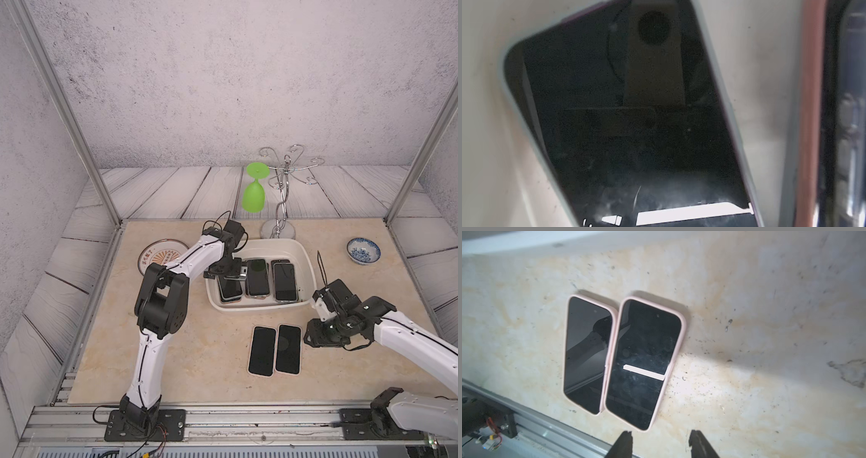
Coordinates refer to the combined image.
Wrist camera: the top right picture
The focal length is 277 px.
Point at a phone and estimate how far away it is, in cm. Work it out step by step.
Position in the image: (631, 152)
Edges: (570, 211), (733, 139)
Span in pixels = √((733 - 570)² + (211 - 139)²) = 178 px
Real span ≈ 7.9 cm
Depth = focal length · real span / span in pixels = 277 · 7.9 / 178 = 12.3 cm
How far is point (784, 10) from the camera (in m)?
0.11
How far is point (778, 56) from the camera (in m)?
0.11
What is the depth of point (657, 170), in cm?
12.3
